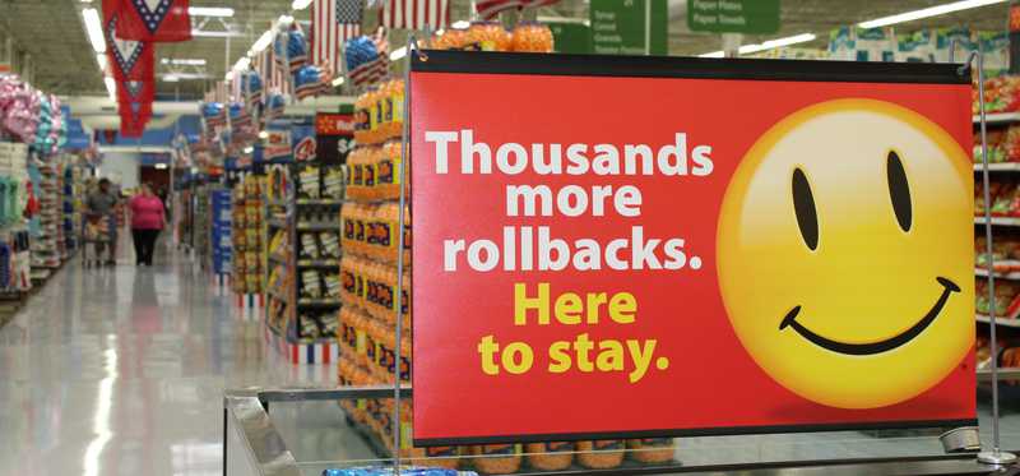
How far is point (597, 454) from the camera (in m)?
2.311
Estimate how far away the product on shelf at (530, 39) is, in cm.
546.9
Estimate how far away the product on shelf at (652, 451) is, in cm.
220.5
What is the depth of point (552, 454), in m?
2.133
